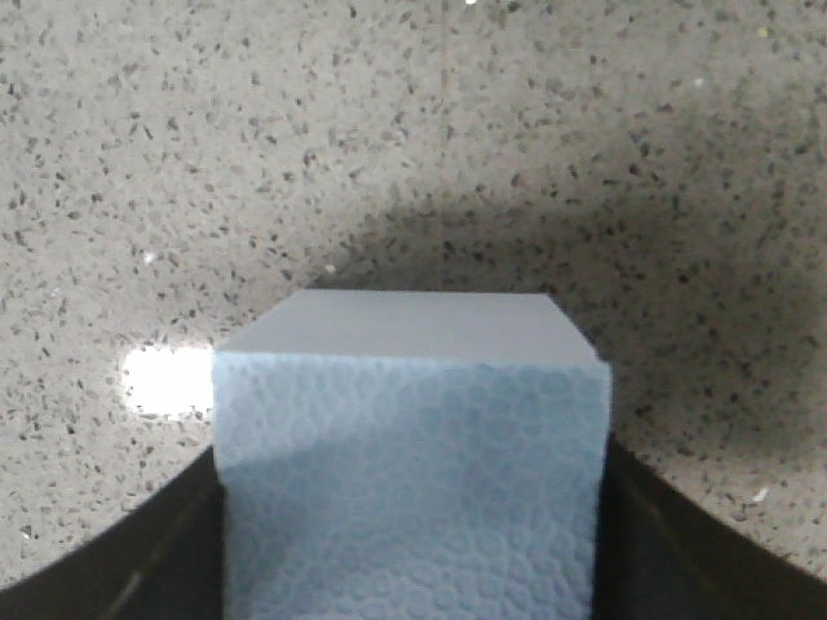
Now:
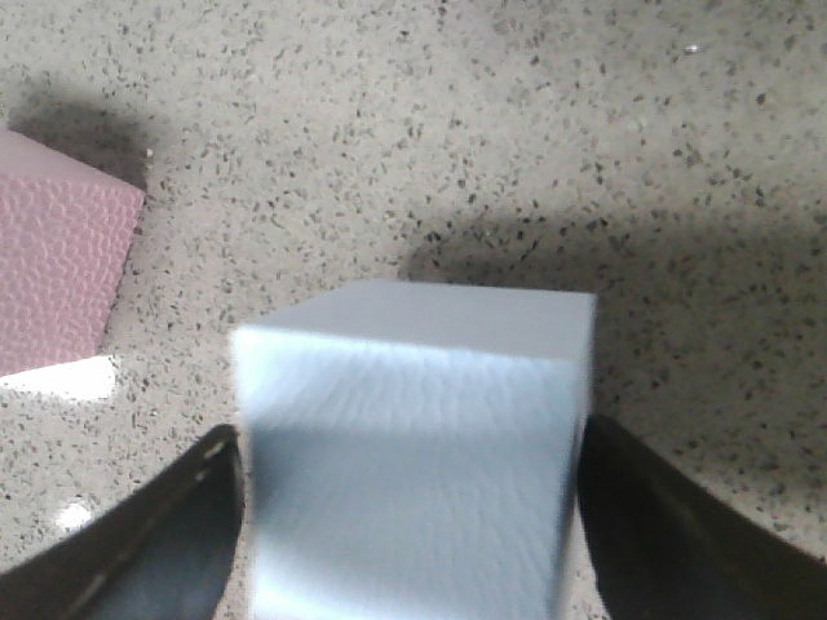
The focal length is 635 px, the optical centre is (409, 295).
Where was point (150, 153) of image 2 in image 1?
out of view
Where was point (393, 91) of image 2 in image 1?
out of view
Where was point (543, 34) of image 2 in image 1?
out of view
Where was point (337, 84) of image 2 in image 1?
out of view
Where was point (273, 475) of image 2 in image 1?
moved
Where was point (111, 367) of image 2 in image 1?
out of view
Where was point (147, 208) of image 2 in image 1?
out of view
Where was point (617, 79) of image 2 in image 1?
out of view
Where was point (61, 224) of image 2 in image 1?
out of view
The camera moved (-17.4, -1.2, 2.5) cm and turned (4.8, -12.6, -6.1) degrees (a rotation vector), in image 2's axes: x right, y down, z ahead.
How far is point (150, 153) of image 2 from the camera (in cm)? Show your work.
Match in image 1: out of view, so can't triangulate
Depth by eye ≈ 20.3 cm
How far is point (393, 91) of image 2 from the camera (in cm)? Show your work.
Match in image 1: out of view, so can't triangulate
Depth by eye ≈ 18.0 cm
